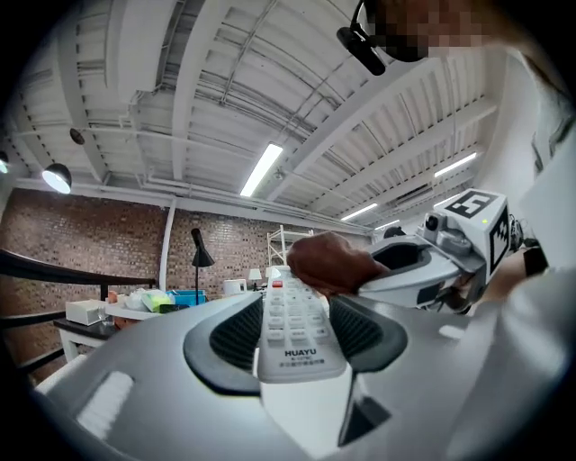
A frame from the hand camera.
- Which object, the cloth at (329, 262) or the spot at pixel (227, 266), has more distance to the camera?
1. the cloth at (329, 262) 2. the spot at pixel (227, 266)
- 2
